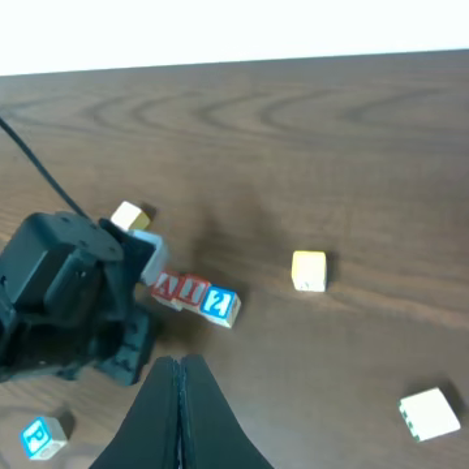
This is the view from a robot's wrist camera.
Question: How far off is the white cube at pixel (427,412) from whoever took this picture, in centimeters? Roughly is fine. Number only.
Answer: 32

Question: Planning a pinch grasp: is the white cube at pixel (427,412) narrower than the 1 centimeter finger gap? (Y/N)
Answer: N.

